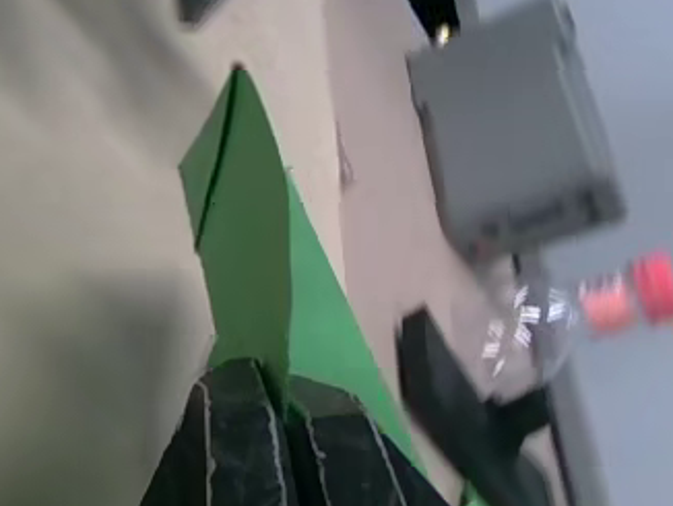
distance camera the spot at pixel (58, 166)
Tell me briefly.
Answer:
It's roughly 18.1 centimetres from the lens.
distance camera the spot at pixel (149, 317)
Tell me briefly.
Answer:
It's roughly 19.2 centimetres from the lens.
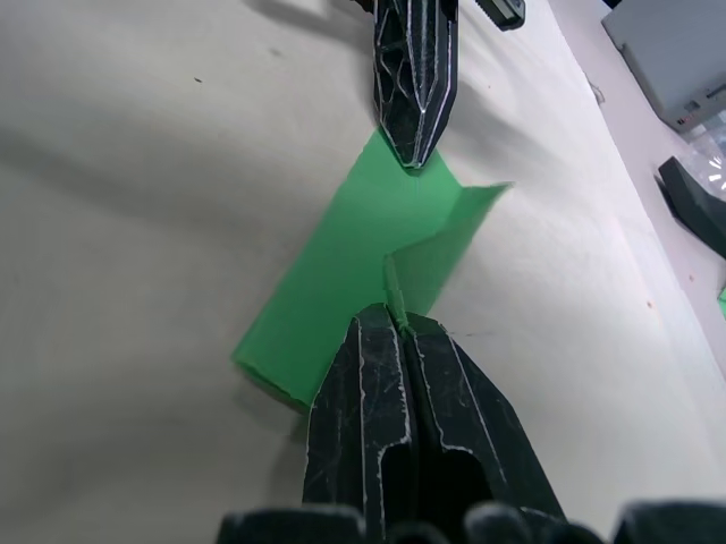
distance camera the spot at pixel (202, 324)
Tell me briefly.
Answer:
It's roughly 9.2 centimetres from the lens.
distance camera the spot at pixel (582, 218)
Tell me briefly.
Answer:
It's roughly 24.4 centimetres from the lens.
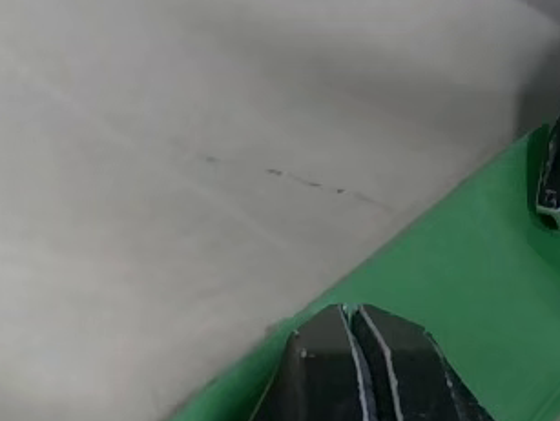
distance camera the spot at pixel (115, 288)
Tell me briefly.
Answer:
It's roughly 9.9 centimetres from the lens.
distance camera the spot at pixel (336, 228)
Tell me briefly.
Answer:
It's roughly 11.5 centimetres from the lens.
